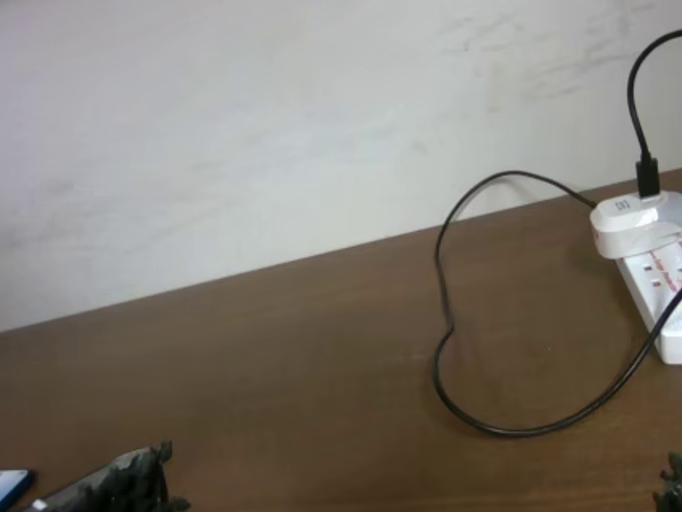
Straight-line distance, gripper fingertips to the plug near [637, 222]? About 343 mm straight-line.
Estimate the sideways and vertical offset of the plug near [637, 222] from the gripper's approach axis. Move the gripper 159 mm right and 45 mm down.
